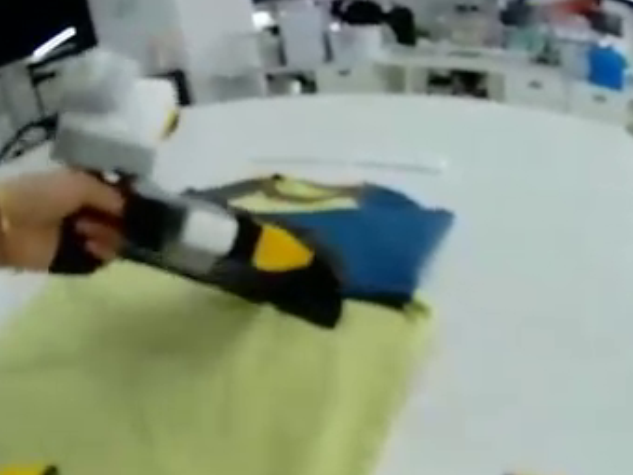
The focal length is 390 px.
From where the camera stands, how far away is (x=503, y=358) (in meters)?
0.215

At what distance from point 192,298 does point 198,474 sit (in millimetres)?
156

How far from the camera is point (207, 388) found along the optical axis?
0.215 meters

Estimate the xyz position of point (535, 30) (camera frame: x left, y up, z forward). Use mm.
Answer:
(-3203, 3085, 4453)

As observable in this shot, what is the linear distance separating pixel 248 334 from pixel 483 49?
18.884 feet

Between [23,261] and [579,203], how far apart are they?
533mm

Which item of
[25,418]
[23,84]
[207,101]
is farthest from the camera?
[23,84]

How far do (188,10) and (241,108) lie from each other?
6.833 feet

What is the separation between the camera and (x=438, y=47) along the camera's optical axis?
4.777 meters

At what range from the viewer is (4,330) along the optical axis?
0.284 m

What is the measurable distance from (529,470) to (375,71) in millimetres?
2443

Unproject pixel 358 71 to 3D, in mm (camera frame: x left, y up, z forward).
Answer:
(-281, 1047, 2303)

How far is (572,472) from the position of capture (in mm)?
139

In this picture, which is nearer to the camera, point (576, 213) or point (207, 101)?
point (576, 213)

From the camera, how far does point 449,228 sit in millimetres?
358

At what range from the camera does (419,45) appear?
184.33 inches

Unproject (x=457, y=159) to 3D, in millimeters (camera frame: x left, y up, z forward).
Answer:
(-203, 117, 535)

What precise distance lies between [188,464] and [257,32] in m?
2.841

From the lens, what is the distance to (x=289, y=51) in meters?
2.426

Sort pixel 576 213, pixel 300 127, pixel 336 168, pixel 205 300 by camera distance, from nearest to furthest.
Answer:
pixel 205 300 < pixel 576 213 < pixel 336 168 < pixel 300 127

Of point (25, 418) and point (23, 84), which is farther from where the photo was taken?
point (23, 84)

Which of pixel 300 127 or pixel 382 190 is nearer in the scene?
pixel 382 190

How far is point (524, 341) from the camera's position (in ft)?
0.733
